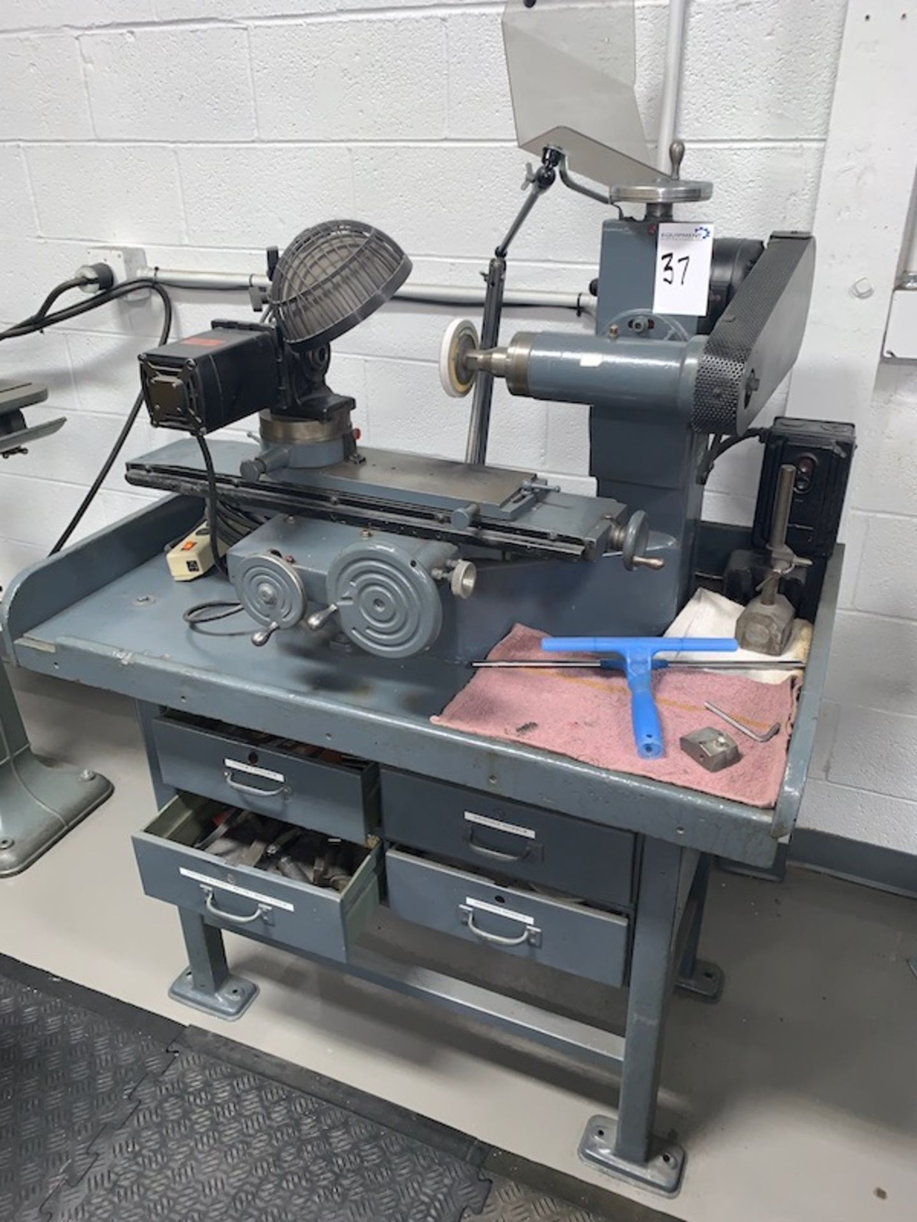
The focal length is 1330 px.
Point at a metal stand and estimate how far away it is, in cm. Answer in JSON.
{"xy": [535, 1023], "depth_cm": 186.5}
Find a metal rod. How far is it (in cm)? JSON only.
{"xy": [669, 662], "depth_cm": 166.7}
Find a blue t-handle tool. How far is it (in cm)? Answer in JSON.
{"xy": [642, 671], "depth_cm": 162.0}
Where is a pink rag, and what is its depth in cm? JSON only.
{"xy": [607, 718], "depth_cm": 157.8}
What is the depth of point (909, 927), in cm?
232.4
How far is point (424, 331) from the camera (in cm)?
223.8
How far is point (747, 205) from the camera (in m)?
1.954
